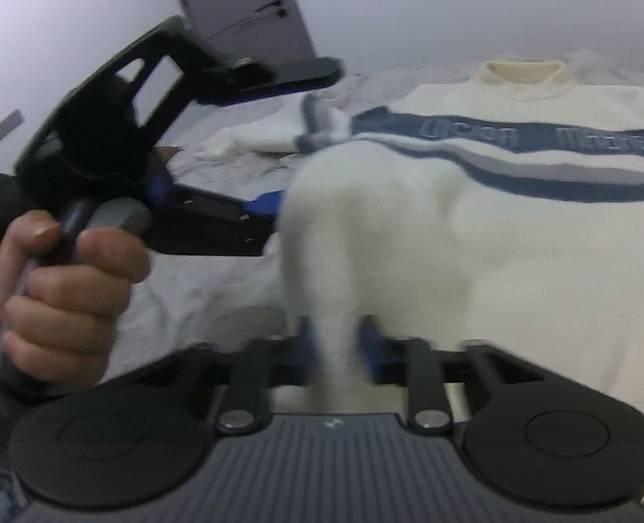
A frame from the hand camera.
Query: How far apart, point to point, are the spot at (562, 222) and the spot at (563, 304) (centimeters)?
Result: They're about 8.8 cm apart.
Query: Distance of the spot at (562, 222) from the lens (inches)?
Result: The depth is 8.9 in.
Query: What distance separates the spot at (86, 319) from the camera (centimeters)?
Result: Depth: 11.9 cm.
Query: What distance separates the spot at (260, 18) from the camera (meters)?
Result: About 1.413 m from the camera.
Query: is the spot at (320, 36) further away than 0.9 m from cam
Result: Yes
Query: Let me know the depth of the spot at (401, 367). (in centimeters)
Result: 9.2 cm or so.
